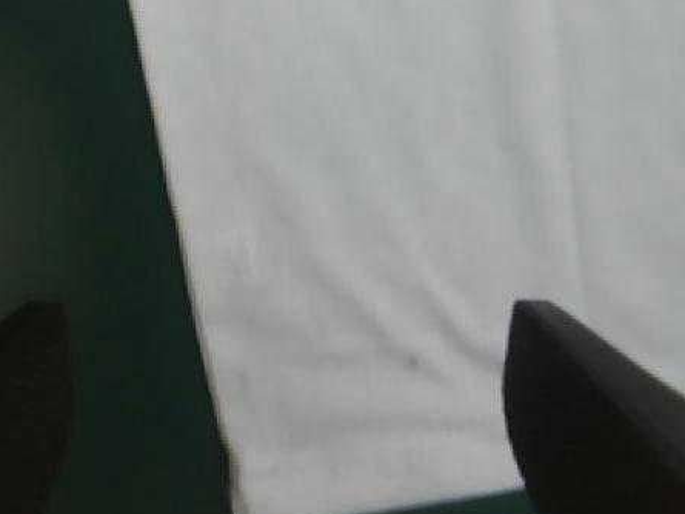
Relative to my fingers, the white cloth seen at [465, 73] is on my right.
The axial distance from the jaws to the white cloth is 13.9 cm.
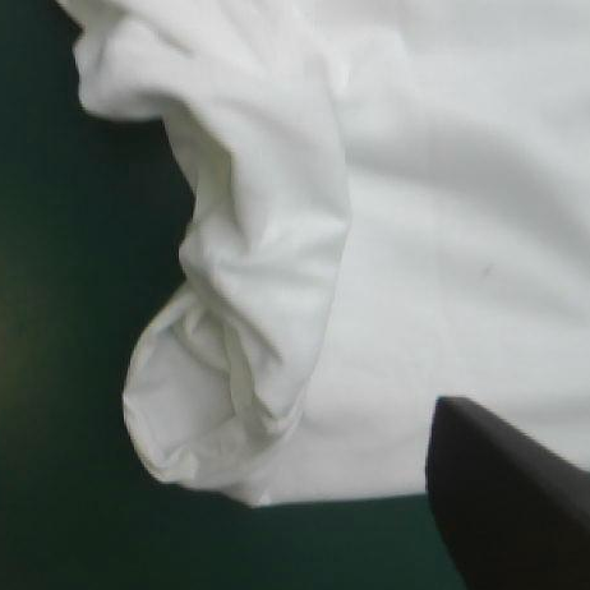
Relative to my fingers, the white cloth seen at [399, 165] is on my right.
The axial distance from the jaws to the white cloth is 14.5 cm.
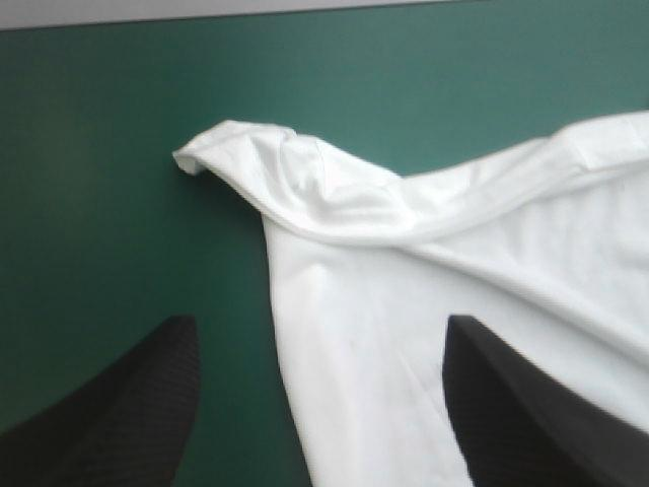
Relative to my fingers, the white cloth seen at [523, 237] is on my right.
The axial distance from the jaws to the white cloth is 20.3 cm.
